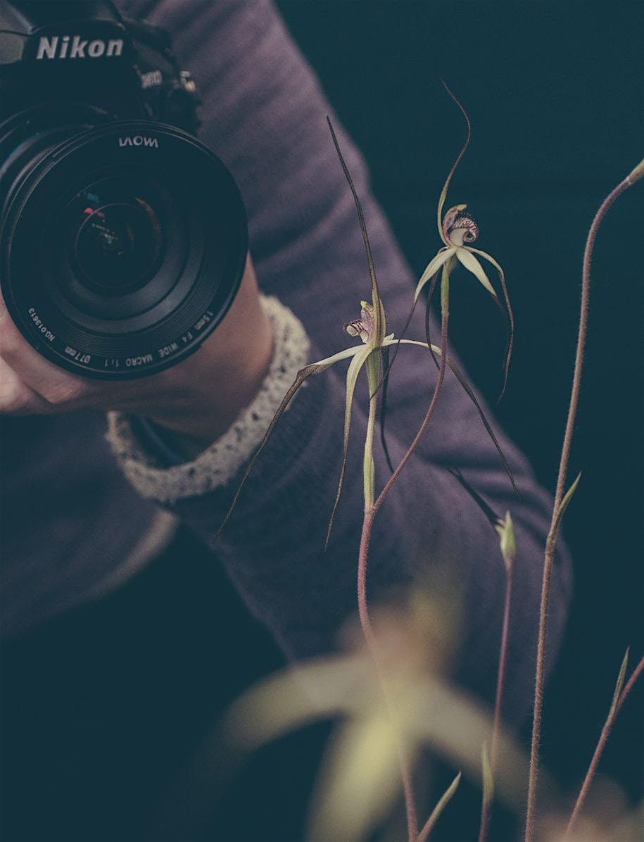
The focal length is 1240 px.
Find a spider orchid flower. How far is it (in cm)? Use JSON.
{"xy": [462, 251], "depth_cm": 37.9}
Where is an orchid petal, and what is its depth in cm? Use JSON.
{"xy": [348, 421], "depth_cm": 36.7}
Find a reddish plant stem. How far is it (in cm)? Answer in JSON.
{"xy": [434, 396], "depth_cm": 36.5}
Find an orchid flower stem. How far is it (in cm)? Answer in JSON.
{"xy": [361, 591], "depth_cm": 37.9}
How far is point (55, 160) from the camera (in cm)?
56.1
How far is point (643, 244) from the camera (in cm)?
56.3
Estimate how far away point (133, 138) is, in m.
0.57
